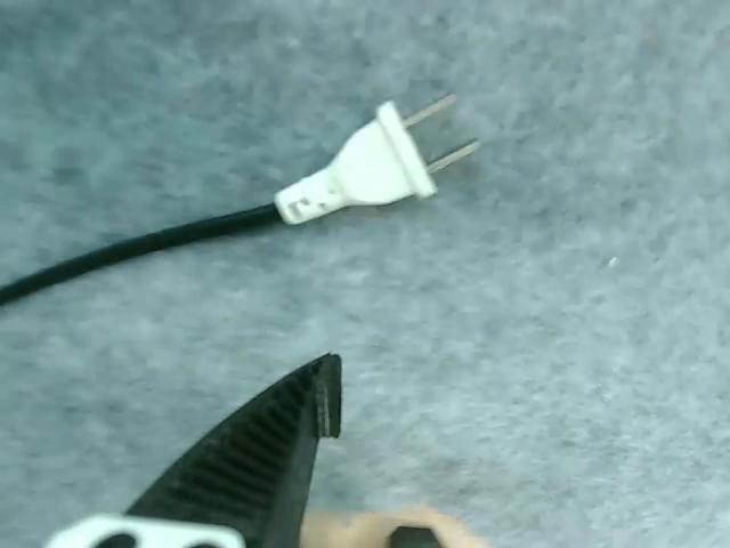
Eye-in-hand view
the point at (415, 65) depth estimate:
12.3 centimeters.
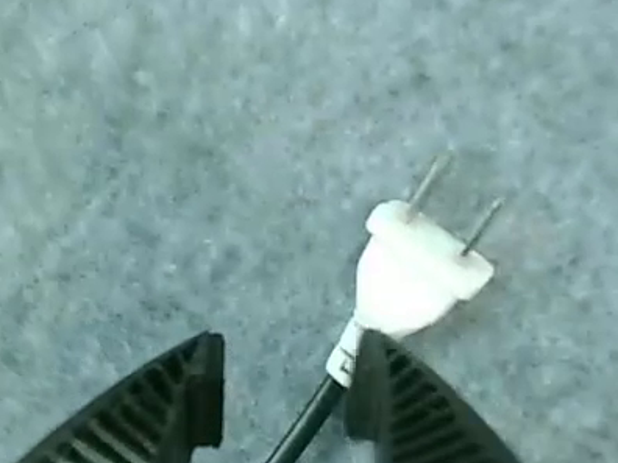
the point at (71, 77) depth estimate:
16.9 centimeters.
